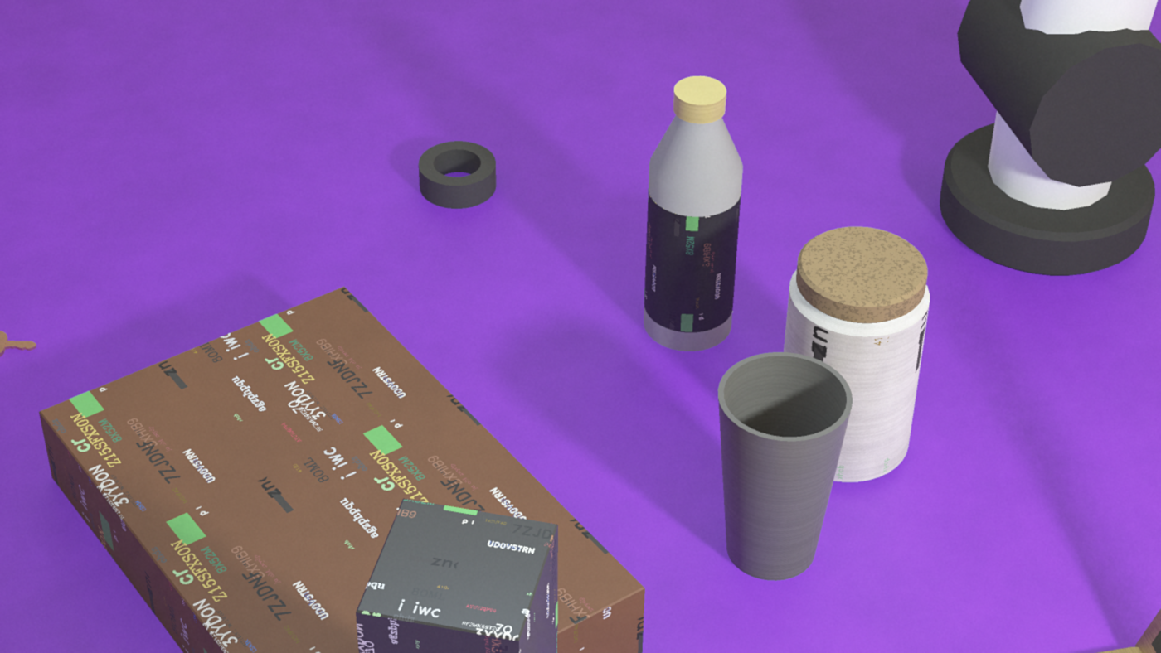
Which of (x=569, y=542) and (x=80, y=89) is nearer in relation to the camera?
(x=569, y=542)

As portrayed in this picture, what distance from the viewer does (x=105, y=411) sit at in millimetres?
1206

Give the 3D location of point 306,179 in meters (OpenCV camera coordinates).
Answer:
(-0.186, -0.100, 1.467)

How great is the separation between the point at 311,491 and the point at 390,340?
0.131 metres

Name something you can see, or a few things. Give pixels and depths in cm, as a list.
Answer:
- cup (776, 468): 111.9 cm

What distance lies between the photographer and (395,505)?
115.1 cm

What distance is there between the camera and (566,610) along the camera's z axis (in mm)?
1094

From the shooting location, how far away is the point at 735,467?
3.730 ft

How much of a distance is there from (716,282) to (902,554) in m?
0.208

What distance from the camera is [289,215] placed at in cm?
143.5

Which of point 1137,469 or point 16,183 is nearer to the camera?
point 1137,469

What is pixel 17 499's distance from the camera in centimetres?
122.7

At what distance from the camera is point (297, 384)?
1.225m

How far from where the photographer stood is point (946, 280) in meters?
1.389

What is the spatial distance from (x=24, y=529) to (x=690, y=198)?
0.422 metres

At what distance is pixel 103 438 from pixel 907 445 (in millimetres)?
456

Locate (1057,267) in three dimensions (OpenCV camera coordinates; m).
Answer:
(0.305, -0.038, 1.385)
